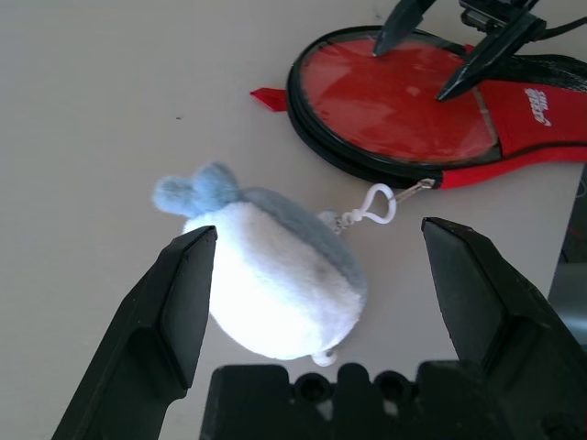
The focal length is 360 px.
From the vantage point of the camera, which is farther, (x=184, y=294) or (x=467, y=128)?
(x=467, y=128)

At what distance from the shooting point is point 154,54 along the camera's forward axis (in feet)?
1.053

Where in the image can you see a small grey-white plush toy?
(274,284)

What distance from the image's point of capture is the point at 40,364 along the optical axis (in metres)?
0.182

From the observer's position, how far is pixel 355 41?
1.078 ft

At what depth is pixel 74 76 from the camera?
29.6 cm

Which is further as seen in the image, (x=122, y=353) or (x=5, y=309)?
(x=5, y=309)

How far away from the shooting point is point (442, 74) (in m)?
0.313

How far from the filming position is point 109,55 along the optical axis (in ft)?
1.030

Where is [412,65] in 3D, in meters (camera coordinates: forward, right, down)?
(0.316, 0.104, -0.138)

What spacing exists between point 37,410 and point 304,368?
0.430 ft

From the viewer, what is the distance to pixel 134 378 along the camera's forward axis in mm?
72

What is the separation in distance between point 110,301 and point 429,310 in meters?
0.186

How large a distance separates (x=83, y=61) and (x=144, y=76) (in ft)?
0.180

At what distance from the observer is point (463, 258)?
0.094 meters

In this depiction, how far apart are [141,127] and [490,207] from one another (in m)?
0.267

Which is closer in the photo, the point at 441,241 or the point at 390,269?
the point at 441,241

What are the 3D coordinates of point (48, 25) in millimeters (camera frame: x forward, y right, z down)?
(328, -223, -180)
